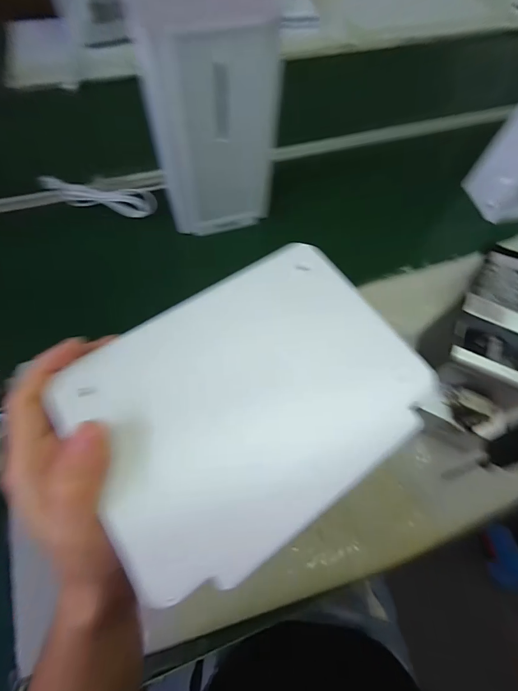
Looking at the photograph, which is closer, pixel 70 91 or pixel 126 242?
pixel 126 242

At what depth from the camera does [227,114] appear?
20.17 inches

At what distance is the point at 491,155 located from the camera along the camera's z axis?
0.725 m

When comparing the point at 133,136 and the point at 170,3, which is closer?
the point at 170,3

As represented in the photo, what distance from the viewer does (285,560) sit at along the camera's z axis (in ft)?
1.504

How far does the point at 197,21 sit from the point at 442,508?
784 millimetres

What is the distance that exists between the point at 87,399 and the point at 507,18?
2.051 metres

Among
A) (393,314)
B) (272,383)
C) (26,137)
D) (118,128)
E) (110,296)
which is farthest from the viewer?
(118,128)

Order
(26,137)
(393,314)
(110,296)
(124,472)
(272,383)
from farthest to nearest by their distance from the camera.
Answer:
1. (26,137)
2. (393,314)
3. (110,296)
4. (272,383)
5. (124,472)

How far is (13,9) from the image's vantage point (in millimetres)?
1452

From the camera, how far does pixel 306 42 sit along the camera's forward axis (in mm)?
1081

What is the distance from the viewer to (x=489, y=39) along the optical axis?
1.187 metres

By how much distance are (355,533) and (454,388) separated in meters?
0.254

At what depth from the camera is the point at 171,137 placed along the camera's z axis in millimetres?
544

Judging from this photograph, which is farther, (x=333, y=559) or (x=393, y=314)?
(x=393, y=314)

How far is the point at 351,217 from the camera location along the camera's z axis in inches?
30.63

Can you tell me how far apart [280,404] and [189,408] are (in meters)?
0.055

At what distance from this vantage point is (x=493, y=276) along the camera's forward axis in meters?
0.642

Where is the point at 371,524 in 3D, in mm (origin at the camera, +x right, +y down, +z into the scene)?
(166, 263, 491)

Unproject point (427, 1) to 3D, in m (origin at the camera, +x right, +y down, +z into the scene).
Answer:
(0.592, -1.207, 1.171)

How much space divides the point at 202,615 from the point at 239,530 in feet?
1.173

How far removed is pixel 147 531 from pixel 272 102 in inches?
24.02

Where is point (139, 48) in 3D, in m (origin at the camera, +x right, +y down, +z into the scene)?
(-0.168, -0.419, 0.470)
